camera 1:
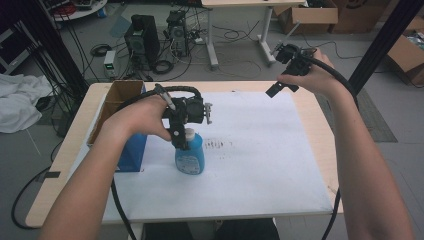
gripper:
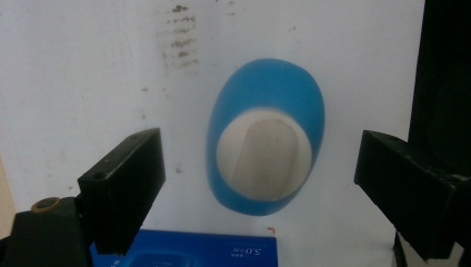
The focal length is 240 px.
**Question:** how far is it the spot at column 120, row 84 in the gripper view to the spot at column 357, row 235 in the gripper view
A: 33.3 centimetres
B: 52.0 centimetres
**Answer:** A

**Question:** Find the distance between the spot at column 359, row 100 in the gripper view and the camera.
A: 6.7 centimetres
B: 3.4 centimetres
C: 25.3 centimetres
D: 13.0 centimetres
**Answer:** C

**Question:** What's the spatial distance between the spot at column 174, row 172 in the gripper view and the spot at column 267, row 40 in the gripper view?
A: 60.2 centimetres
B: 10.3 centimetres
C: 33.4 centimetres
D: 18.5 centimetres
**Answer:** D

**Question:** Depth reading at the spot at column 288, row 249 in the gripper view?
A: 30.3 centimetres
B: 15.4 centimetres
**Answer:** A

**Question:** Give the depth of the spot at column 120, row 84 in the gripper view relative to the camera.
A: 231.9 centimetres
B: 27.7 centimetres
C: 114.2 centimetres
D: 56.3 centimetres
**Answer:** B

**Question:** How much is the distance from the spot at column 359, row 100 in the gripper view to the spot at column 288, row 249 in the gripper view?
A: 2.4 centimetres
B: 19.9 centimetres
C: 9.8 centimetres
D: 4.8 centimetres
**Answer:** B

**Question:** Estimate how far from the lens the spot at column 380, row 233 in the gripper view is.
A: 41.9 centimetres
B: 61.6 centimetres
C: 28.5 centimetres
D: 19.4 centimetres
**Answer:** C

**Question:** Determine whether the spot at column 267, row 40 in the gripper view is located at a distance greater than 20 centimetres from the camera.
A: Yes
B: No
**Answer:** A

